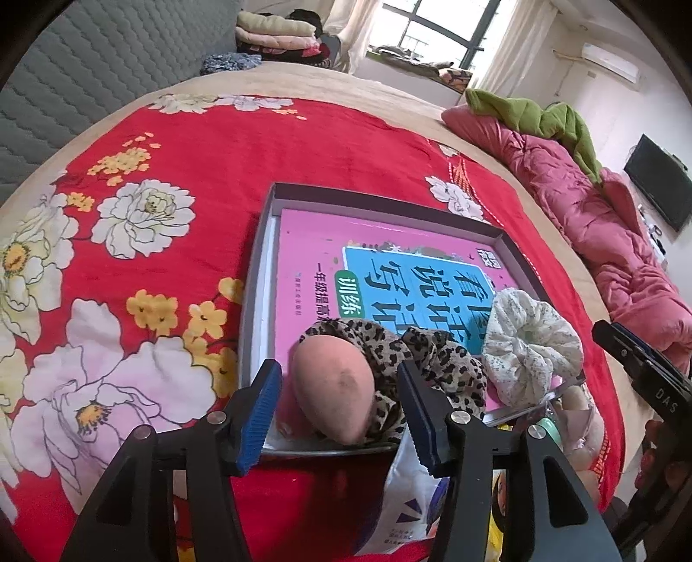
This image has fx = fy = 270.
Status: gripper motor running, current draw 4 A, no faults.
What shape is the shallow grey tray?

The tray is rectangular.

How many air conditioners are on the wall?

There is one air conditioner on the wall.

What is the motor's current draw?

4 A

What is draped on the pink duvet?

a green blanket

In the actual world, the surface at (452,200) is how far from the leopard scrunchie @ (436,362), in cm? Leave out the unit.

30.2

